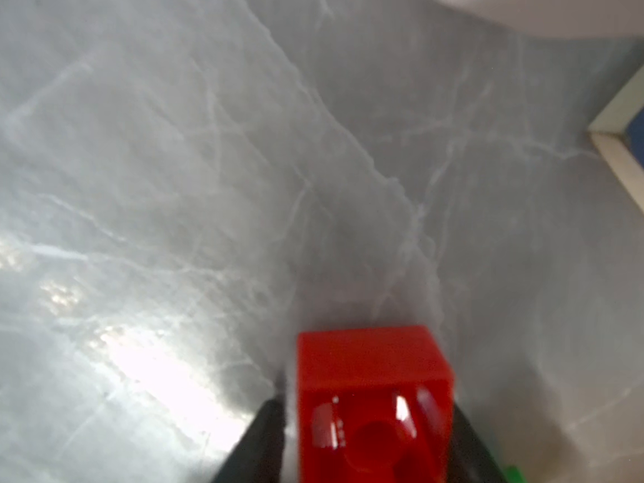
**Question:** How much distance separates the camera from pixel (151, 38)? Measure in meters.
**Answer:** 0.077 meters

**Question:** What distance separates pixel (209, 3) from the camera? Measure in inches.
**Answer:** 3.0 inches

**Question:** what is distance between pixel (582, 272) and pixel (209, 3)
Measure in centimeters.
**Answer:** 11.1 centimeters

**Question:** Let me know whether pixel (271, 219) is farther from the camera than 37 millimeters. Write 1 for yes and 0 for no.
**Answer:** 1

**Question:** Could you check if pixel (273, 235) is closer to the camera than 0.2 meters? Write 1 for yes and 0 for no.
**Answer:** 1

